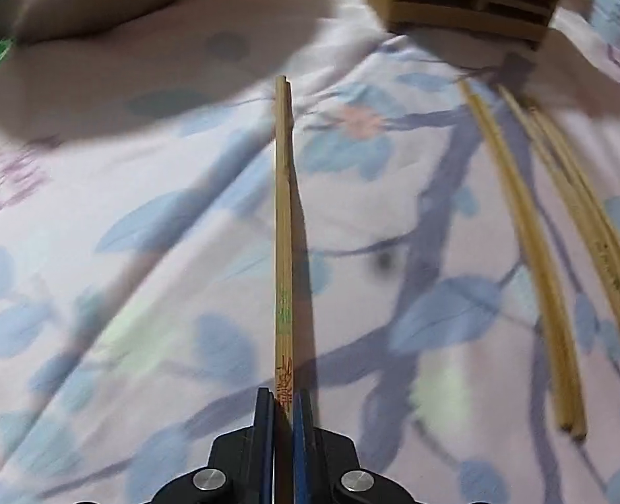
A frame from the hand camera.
Point column 123, row 370 vs point column 270, row 437: is the first one nearer the camera? Answer yes or no.
no
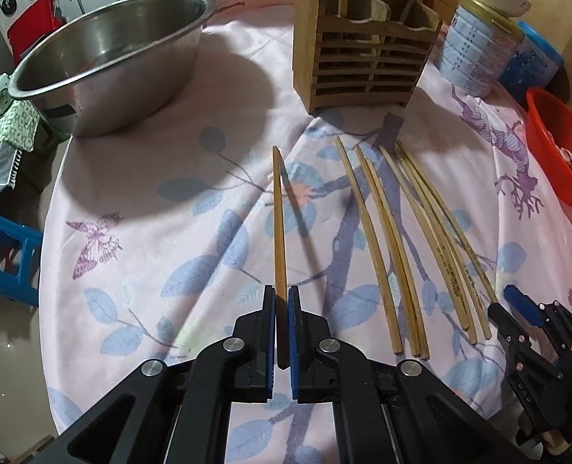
Point column 401, row 419 vs point column 180, row 267: is the first one nearer the camera? Answer yes or no.
yes
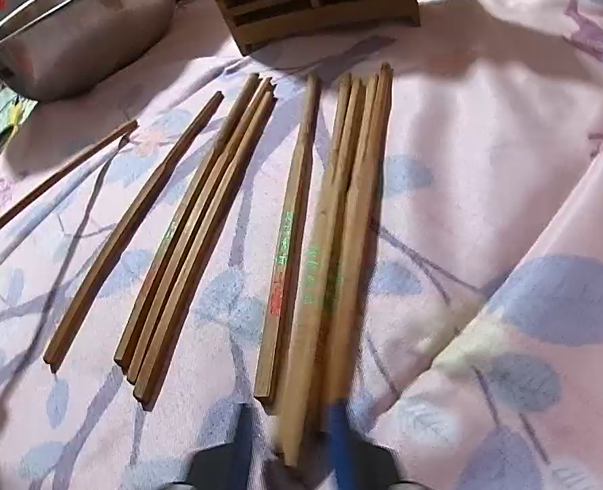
Point column 433, row 338 vs point column 570, row 82: is the first one nearer the camera? Answer yes or no.
yes
